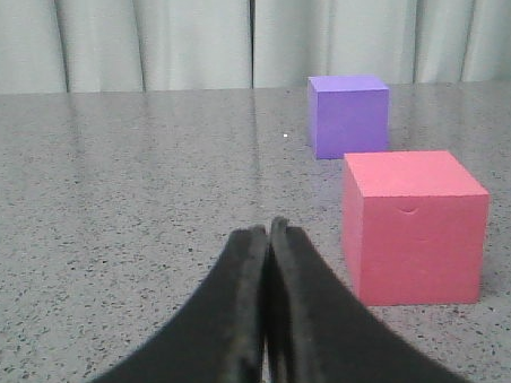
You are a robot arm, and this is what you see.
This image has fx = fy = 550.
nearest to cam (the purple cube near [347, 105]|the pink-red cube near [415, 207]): the pink-red cube
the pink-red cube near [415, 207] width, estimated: 0.07 m
